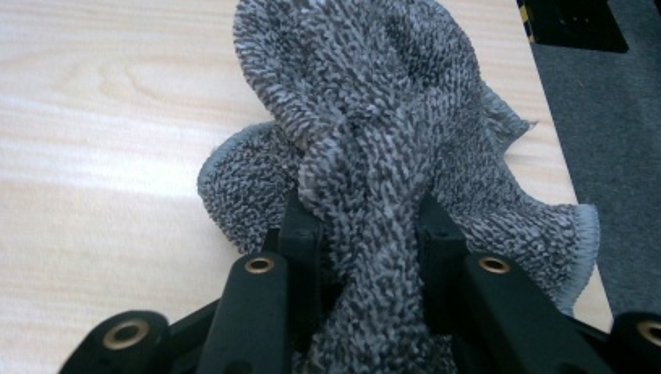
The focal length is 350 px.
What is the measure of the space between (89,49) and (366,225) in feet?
0.616

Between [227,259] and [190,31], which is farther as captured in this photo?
[190,31]

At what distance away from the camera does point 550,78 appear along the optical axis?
3.580ft

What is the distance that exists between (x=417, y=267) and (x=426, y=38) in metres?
0.069

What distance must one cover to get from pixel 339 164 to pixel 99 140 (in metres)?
0.128

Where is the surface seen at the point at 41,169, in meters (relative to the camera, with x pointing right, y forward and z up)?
(-0.122, 0.145, 0.008)

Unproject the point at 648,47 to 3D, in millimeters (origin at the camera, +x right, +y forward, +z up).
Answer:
(1071, 1190, 470)

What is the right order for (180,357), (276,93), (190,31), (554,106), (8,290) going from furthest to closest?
1. (554,106)
2. (190,31)
3. (8,290)
4. (276,93)
5. (180,357)

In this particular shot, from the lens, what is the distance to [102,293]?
12.2cm

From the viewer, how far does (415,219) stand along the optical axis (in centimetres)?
8.1

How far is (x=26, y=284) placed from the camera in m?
0.122

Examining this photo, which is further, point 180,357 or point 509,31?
point 509,31

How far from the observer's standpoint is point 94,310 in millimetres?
119

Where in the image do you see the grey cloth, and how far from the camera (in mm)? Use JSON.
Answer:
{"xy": [373, 130], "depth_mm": 87}

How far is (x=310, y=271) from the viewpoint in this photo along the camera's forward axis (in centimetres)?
7.4

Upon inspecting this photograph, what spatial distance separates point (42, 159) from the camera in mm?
148

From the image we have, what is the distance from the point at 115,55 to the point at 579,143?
1123 millimetres

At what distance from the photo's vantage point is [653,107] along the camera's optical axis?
3.447ft
